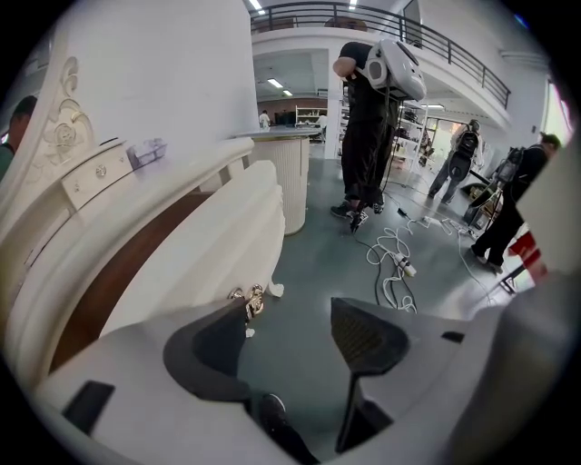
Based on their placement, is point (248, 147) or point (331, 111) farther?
point (331, 111)

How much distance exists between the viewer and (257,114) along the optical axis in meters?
1.15

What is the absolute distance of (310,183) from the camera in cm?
200.5

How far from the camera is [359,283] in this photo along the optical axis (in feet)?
2.61

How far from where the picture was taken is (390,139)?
719mm

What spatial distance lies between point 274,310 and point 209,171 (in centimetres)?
73.2

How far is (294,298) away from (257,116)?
1.68 meters

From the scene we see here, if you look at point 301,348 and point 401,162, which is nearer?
point 301,348

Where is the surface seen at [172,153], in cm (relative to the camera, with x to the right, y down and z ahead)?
(-48.9, -32.6, 41.3)

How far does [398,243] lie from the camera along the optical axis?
3.440 ft

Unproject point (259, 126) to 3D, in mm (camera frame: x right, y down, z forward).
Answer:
(-339, -1153, 1250)

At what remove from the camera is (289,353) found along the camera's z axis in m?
0.52

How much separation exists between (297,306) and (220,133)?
113.9cm

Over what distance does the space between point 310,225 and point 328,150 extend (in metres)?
2.82

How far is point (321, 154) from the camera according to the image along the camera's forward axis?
3.60m

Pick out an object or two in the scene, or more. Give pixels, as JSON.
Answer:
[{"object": "handle", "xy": [257, 299]}]

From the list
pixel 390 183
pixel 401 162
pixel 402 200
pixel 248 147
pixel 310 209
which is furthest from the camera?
pixel 401 162

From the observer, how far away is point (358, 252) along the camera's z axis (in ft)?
3.27
